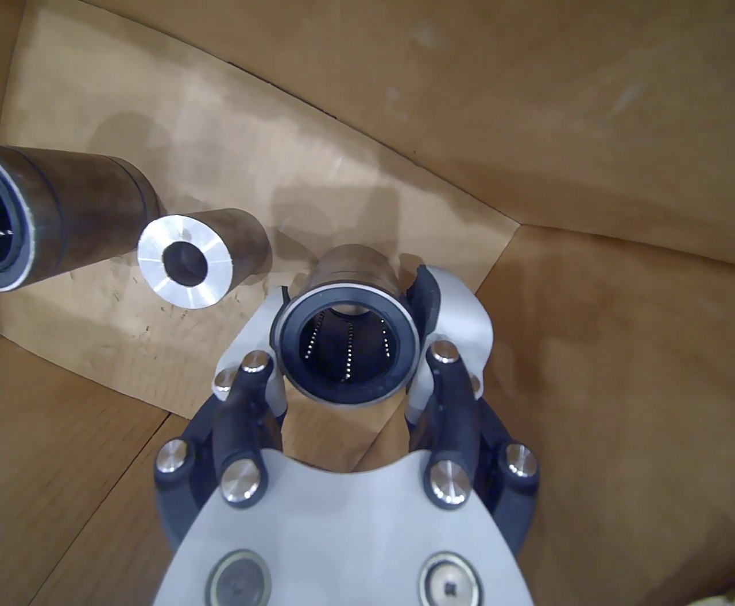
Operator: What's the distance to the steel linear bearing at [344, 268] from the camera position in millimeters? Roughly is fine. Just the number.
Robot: 100
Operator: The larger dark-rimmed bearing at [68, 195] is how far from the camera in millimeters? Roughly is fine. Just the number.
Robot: 94
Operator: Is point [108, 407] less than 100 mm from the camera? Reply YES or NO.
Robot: NO
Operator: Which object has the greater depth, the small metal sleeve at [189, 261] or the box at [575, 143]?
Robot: small metal sleeve
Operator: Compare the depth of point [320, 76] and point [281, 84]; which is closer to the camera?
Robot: point [320, 76]
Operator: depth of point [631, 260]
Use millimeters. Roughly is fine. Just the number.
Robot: 84
